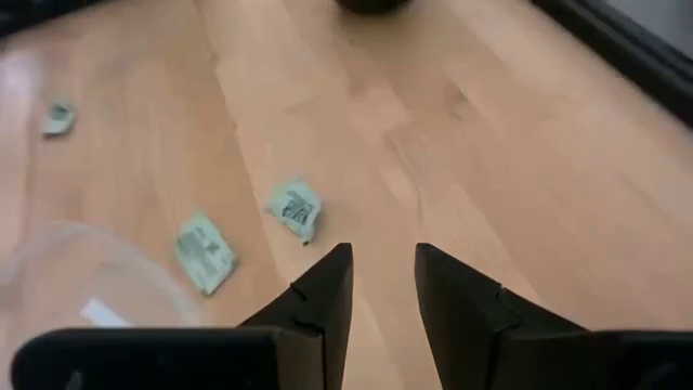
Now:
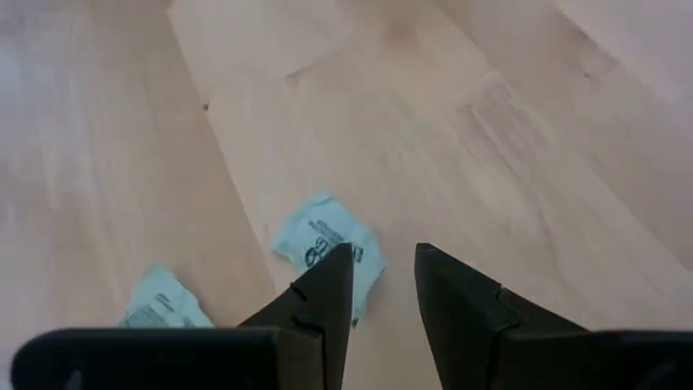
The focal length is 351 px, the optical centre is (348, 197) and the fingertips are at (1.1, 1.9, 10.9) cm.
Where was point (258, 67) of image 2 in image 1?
[269, 103]
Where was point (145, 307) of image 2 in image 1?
[189, 232]
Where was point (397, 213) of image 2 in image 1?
[340, 191]
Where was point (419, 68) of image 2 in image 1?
[364, 110]
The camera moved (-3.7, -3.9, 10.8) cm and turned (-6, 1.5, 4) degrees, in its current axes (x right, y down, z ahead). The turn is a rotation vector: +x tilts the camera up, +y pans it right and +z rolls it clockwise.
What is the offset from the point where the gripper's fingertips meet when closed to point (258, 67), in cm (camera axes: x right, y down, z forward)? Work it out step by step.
Match in image 1: (269, 103)
Lens distortion: small, but the point shifts too little to triangulate reliably
Depth ≈ 19.5 cm
Right of the camera = (x − centre x) × depth ÷ focal length = (258 − 348) × 19.5 ÷ 351 = -5.0 cm
Down from the camera = (y − centre y) × depth ÷ focal length = (67 − 197) × 19.5 ÷ 351 = -7.2 cm
From the fingertips = (right, down, depth) − fingertips = (-5.0, -7.2, 19.5) − (1.1, 1.9, 10.9) = (-6.1, -9.1, 8.6) cm
Between the fingers? no
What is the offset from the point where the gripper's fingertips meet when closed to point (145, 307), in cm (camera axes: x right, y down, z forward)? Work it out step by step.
Match in image 1: (189, 232)
Lens distortion: small
Corrected for the turn = (189, 232) rotated by (6, -1.5, -4) degrees = (180, 207)
Parallax in y = 207 − 307 = -100 px
Pixels from centre = 207 − 197 = 10 px
Depth = (focal length × move down − pixels from centre × move ahead) ÷ parallax = (351 × (-3.9) − 10 × 10.8) ÷ (-100) = (-1368.9 − 108) ÷ (-100) = -1476.9 ÷ (-100) = 14.8 cm
Right of the camera = (x − centre x) × depth ÷ focal length = (145 − 348) × 14.8 ÷ 351 = -8.6 cm
Down from the camera = (y − centre y) × depth ÷ focal length = (307 − 197) × 14.8 ÷ 351 = 4.6 cm
From the fingertips = (right, down, depth) − fingertips = (-8.6, 4.6, 14.8) − (1.1, 1.9, 10.9) = (-9.7, 2.7, 3.9) cm
Between the fingers? no
